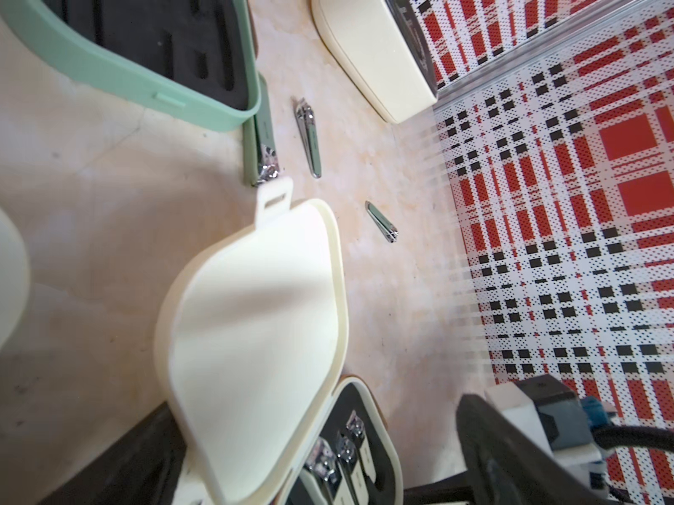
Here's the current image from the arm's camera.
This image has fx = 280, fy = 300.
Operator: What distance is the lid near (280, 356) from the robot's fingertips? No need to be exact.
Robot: 0.05 m in a straight line.
